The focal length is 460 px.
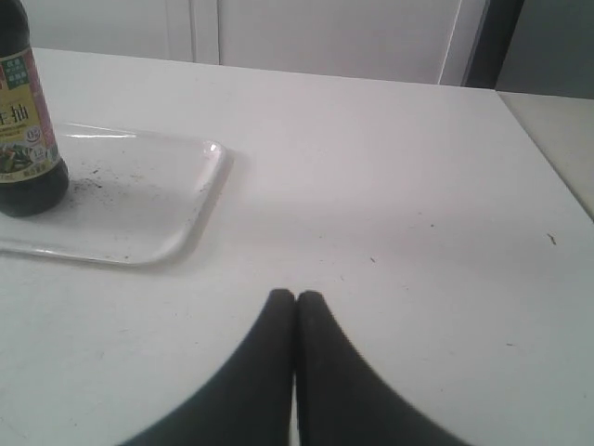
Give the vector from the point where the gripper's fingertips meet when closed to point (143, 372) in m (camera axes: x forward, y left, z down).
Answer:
(0.159, 0.092, 0.070)

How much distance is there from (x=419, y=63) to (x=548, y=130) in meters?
0.588

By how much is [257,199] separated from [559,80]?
2.967 ft

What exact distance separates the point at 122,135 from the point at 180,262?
0.215 metres

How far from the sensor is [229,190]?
0.441 meters

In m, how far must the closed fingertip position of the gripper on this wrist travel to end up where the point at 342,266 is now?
0.248

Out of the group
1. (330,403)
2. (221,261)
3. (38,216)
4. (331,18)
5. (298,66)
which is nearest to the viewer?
(330,403)

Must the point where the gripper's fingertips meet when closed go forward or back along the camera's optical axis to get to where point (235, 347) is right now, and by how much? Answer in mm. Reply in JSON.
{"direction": "forward", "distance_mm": 176}

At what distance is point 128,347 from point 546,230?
36.5 centimetres

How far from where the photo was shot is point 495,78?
1083mm

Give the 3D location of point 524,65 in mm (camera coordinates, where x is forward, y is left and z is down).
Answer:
(1025, -508, -307)

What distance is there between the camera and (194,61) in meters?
1.181

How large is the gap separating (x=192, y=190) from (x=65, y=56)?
16.61 inches

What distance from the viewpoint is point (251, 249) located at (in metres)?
0.373

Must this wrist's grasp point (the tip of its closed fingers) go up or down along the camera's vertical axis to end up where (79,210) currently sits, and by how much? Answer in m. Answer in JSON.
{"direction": "up", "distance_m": 0.026}

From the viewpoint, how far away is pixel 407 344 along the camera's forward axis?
0.309m

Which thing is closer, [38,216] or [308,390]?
[308,390]

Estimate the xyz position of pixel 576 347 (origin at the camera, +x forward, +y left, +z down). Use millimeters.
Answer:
(318, -193, 99)

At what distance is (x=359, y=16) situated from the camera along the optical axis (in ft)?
3.564

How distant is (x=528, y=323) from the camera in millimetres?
331

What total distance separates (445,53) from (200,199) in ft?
3.014

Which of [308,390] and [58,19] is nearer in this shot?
[308,390]

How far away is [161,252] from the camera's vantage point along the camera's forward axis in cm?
35.9

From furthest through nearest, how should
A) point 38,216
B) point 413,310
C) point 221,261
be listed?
point 38,216
point 221,261
point 413,310

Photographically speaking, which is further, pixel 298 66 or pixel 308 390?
pixel 298 66

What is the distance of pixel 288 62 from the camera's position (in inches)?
45.86

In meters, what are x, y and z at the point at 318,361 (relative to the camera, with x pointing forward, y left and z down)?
(0.082, -0.004, 0.028)
